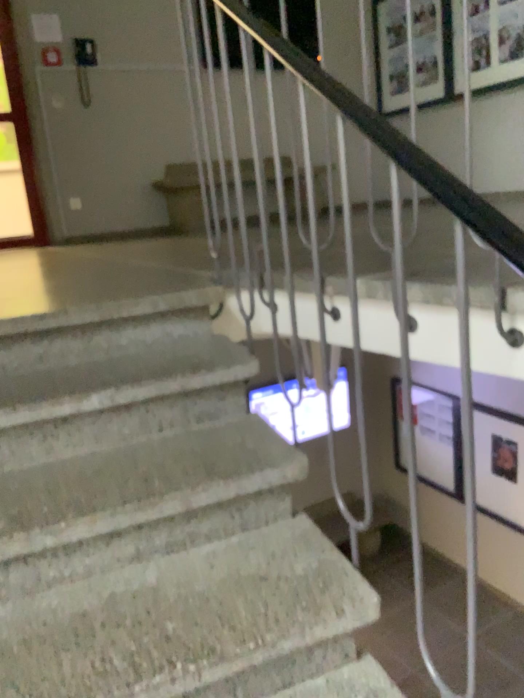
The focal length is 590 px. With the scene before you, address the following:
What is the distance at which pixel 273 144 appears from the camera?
1239mm

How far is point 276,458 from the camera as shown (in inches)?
53.8

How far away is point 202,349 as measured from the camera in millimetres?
1653

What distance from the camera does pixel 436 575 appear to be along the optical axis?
3.47ft

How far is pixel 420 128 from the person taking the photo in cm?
133

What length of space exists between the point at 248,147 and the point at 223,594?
100cm

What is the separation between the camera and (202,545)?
1316 mm

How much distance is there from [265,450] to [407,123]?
83 cm

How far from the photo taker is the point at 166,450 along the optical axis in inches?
57.0

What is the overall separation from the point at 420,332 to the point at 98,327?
0.93 metres

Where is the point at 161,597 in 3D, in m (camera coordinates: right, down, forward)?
(-0.19, 0.49, 1.14)

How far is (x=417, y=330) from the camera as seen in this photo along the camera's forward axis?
1406mm

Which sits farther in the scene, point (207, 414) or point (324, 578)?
point (207, 414)

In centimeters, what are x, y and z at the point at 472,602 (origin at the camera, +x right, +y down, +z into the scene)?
(31, 39, 87)

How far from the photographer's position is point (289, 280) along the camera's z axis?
5.54ft

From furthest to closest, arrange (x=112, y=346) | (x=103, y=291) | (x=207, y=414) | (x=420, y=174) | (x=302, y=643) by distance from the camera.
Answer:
(x=103, y=291)
(x=112, y=346)
(x=207, y=414)
(x=302, y=643)
(x=420, y=174)

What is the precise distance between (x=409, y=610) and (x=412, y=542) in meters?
0.24

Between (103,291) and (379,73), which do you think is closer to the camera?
(379,73)

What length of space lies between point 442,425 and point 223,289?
0.97 metres

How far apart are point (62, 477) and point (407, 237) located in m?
1.42

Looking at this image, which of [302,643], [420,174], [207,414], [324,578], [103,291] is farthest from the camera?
[103,291]

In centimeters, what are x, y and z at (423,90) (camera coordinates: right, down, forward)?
(36, -55, 130)

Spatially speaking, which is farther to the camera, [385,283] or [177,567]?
[385,283]
